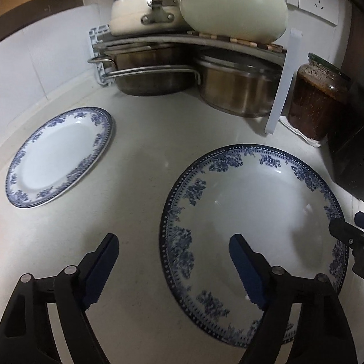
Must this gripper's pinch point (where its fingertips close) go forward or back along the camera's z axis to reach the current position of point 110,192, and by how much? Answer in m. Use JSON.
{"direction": "forward", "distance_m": 0.039}

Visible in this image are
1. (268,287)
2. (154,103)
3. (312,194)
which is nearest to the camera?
(268,287)

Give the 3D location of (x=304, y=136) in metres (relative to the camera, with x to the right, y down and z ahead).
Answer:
(0.196, -0.075, 0.216)

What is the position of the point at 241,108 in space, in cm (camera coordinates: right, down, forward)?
(9.2, -11.2, 23.6)

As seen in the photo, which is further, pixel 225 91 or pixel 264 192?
pixel 225 91

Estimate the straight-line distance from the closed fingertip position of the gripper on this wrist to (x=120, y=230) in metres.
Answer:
0.051

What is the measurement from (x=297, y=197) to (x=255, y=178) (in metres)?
0.055

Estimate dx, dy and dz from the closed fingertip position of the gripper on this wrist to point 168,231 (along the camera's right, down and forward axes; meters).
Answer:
(-0.004, -0.002, 0.003)

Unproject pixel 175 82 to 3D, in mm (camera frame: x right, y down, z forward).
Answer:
(-9, -181, 275)

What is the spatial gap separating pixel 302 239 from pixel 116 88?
0.420 metres

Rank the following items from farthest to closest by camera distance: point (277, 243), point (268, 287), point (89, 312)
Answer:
point (277, 243) > point (89, 312) > point (268, 287)

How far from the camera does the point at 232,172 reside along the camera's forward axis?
0.569 ft

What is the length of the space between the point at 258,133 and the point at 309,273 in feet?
0.626

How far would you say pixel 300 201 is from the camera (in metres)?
0.157

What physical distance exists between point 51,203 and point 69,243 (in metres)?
0.060

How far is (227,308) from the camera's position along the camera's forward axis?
0.099 meters

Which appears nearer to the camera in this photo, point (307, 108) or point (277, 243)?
point (277, 243)

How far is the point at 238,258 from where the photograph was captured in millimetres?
89

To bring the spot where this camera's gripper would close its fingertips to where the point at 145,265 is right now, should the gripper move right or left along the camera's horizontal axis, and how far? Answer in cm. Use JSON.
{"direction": "left", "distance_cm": 2.3}

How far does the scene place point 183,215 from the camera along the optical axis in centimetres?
14.2

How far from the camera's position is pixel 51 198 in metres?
0.150

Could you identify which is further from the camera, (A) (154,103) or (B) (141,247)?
(A) (154,103)

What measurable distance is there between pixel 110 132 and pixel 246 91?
0.197m

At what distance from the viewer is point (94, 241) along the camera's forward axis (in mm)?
136

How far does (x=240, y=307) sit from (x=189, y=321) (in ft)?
0.138

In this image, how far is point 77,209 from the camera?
156 mm

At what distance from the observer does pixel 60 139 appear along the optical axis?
227 mm
